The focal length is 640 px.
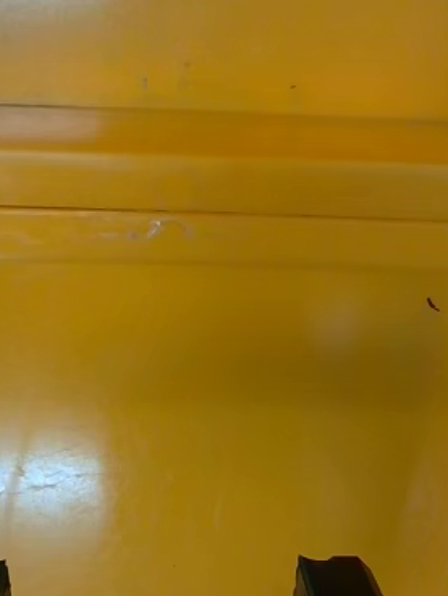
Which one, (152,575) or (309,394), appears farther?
(152,575)

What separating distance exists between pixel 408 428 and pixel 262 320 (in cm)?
8.4

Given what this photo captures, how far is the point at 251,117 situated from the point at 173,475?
0.154 m

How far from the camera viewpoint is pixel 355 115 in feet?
0.750

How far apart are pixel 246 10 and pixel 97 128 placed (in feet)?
0.209

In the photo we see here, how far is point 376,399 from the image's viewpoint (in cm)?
27.4

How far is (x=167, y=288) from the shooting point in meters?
0.243

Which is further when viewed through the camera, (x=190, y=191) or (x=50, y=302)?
(x=50, y=302)

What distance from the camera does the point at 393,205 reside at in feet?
0.573

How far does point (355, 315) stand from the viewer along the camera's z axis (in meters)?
0.258

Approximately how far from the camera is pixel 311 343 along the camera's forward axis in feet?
0.853

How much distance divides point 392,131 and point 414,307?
73 mm

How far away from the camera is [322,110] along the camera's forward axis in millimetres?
226

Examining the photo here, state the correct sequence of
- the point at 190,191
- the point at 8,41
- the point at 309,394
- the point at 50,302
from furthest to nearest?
the point at 309,394 > the point at 50,302 > the point at 8,41 > the point at 190,191

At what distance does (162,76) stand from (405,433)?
0.589 ft

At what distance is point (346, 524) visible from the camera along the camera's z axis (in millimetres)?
298

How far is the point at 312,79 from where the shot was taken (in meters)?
0.222

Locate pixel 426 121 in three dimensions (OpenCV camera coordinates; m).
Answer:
(0.072, -0.063, 0.233)

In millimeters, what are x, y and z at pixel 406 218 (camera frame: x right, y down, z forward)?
(49, -21, 177)

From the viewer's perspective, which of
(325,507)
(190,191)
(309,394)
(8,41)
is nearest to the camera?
(190,191)

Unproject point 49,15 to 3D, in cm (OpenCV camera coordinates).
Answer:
(-5.8, -9.4, 20.2)

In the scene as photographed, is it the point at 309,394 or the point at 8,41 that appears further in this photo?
the point at 309,394

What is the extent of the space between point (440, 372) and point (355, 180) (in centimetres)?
13.1
